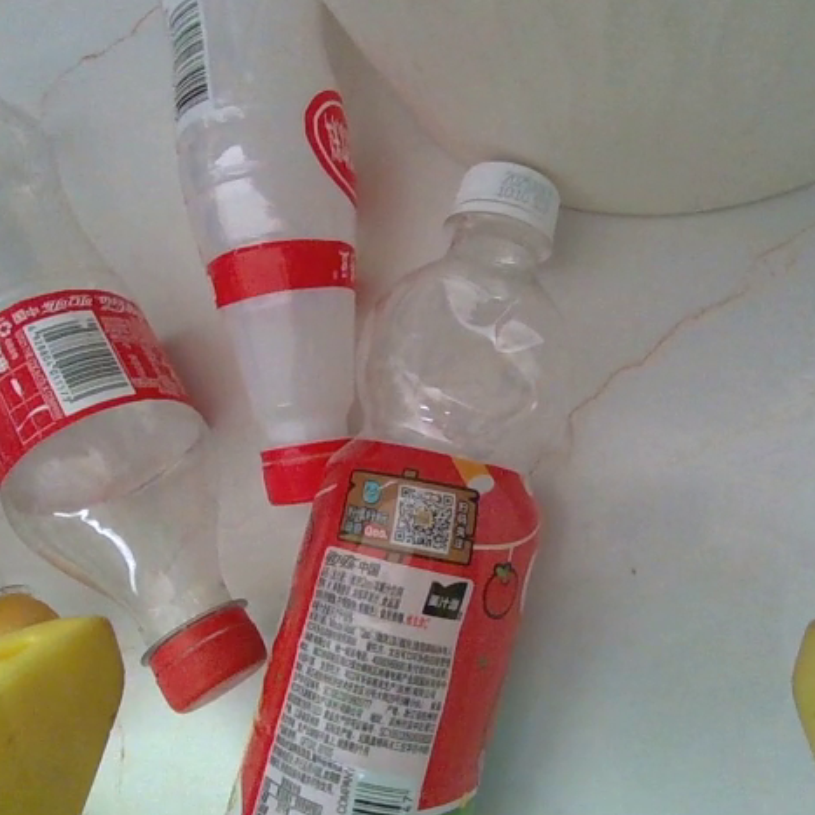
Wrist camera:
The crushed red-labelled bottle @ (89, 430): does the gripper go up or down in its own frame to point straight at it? down
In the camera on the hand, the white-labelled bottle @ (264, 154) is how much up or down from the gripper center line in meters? 0.049 metres up
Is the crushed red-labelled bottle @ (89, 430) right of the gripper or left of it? left
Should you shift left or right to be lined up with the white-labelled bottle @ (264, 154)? left
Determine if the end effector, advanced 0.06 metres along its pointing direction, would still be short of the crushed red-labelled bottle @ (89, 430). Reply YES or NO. YES
